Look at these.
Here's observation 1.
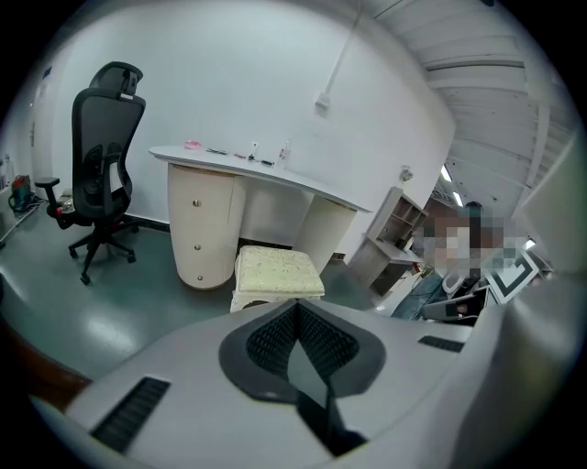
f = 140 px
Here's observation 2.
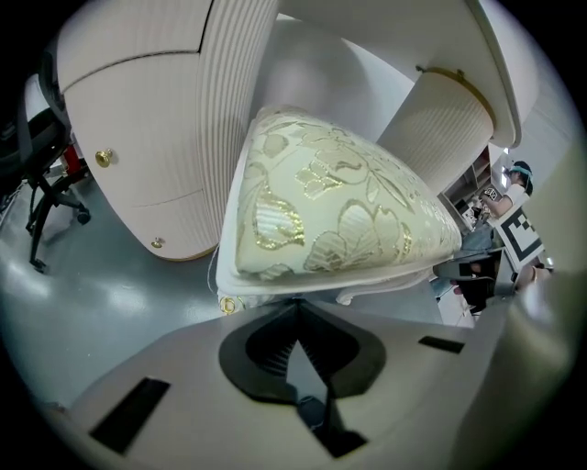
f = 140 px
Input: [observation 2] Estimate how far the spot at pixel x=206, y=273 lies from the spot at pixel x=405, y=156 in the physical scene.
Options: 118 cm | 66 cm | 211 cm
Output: 66 cm
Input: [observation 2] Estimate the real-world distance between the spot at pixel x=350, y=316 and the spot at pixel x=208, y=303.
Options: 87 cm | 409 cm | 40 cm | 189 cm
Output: 40 cm
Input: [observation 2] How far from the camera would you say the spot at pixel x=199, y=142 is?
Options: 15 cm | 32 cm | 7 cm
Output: 15 cm
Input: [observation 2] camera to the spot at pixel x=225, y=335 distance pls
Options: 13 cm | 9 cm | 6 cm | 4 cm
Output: 6 cm
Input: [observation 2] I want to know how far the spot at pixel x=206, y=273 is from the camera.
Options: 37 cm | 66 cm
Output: 37 cm
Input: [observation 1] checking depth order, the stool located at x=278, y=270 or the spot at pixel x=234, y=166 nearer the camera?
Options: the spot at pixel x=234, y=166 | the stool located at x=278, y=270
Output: the spot at pixel x=234, y=166
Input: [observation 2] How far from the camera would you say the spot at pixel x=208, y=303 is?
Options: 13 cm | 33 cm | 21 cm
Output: 33 cm
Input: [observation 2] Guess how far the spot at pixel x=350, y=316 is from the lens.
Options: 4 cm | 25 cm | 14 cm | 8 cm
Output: 8 cm
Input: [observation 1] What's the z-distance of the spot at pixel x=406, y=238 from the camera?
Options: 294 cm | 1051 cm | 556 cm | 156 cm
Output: 156 cm
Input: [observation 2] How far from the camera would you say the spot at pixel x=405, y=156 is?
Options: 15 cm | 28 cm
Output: 28 cm
